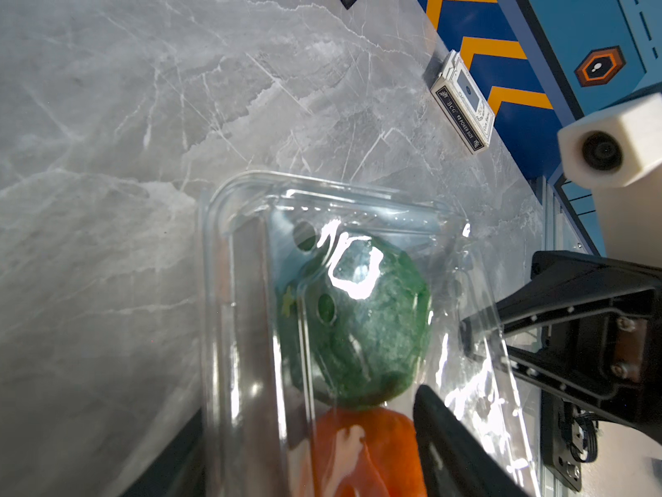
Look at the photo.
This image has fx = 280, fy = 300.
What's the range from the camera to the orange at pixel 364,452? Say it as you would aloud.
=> eleven centimetres
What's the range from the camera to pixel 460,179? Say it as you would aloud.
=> twenty-nine centimetres
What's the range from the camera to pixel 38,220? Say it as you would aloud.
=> nine centimetres
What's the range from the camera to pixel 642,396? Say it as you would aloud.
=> thirteen centimetres
